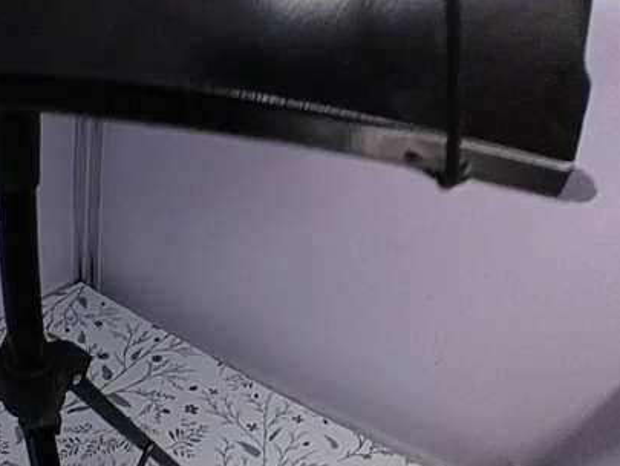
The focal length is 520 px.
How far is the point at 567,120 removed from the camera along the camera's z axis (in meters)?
0.156

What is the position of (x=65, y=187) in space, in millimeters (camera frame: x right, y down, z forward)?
(-371, -71, 731)

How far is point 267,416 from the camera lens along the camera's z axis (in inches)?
24.62

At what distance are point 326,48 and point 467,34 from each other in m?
0.044

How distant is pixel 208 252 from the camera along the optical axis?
70.6 cm

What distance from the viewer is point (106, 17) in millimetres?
134

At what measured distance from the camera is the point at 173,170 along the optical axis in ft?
2.262

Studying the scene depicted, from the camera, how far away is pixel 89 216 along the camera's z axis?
0.775 metres

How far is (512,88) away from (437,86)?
2.6 centimetres

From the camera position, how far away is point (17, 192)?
19.7 centimetres

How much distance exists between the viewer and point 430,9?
14.4 centimetres

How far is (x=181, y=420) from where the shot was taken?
1.919 feet

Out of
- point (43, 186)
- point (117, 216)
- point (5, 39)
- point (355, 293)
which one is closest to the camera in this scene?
point (5, 39)

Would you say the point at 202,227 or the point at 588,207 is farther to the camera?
the point at 202,227

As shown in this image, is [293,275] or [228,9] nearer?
[228,9]

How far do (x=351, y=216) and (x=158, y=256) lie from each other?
307mm

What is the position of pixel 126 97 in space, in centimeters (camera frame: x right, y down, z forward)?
(-5.1, -3.9, 13.8)

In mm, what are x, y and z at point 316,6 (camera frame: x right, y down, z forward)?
(3, -65, 141)

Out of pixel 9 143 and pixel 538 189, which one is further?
pixel 9 143

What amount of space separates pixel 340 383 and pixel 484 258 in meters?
0.262

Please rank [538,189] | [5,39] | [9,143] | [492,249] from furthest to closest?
[492,249], [9,143], [538,189], [5,39]

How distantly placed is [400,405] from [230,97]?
1.959ft

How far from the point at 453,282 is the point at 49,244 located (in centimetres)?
59.0
